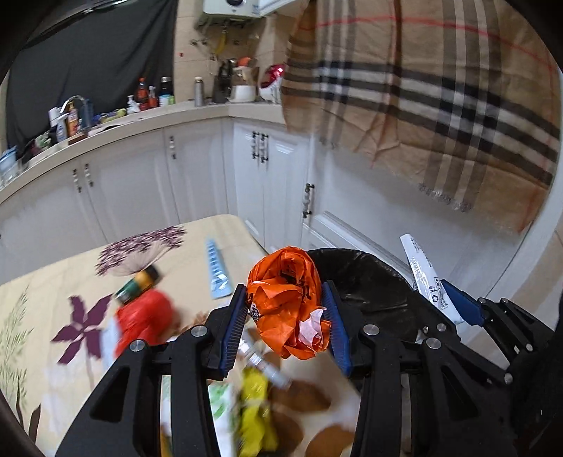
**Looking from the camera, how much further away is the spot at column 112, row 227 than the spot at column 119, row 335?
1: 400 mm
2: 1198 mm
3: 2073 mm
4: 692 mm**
4

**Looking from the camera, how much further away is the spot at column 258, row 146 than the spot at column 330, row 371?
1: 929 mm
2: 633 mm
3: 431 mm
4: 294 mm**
2

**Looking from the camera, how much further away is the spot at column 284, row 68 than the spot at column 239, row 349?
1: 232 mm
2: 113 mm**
1

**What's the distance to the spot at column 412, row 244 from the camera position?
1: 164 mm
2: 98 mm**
1

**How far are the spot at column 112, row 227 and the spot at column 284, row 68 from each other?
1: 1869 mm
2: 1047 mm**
2

